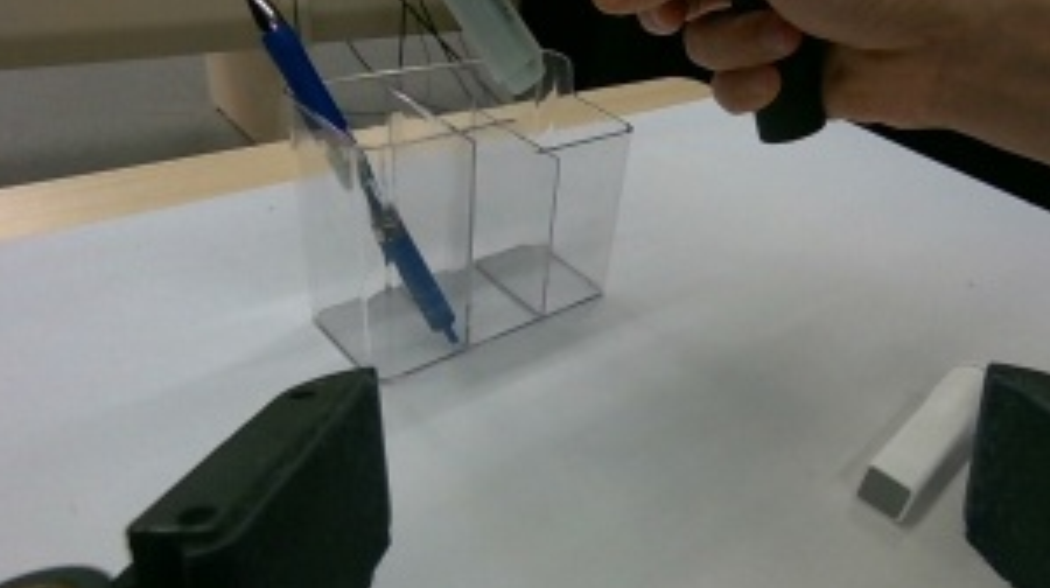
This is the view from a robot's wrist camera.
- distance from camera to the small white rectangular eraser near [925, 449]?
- From the viewpoint of this photo, the small white rectangular eraser near [925, 449] is 28.6 cm away.
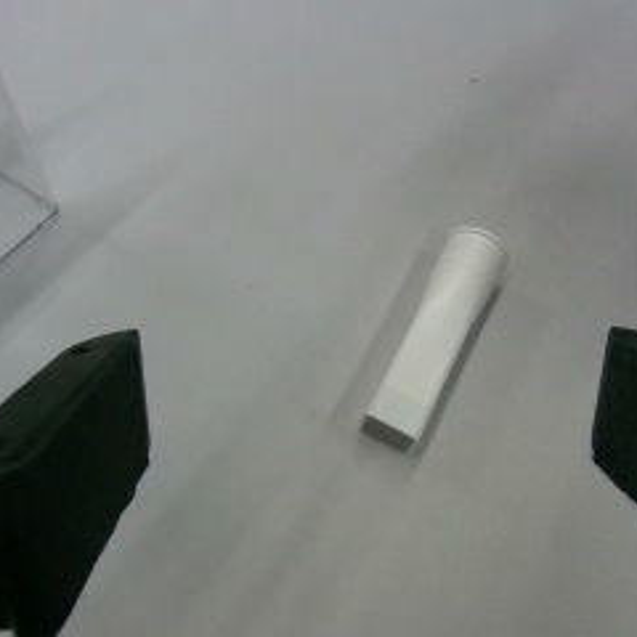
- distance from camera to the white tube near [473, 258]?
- From the viewpoint of this photo, the white tube near [473, 258] is 21.9 cm away.
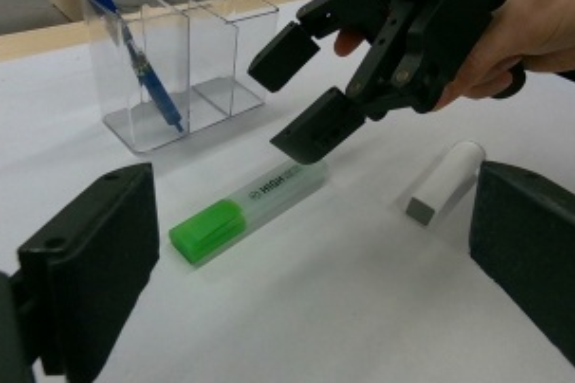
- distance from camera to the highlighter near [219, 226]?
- From the viewpoint of this photo, the highlighter near [219, 226] is 23.9 cm away.
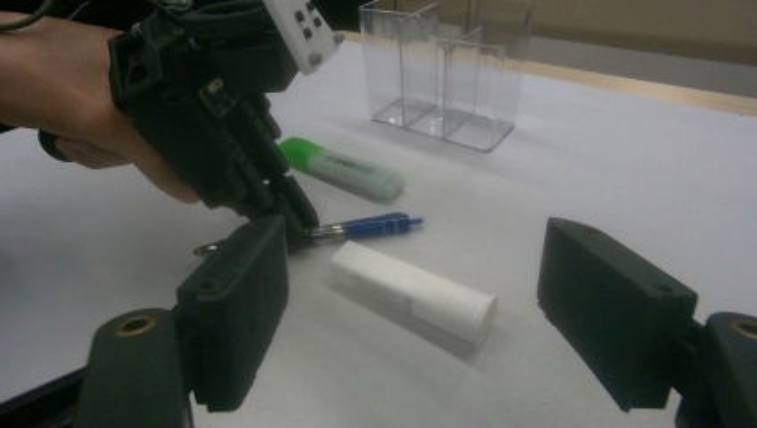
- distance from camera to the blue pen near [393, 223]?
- From the viewpoint of this photo, the blue pen near [393, 223] is 25.5 cm away.
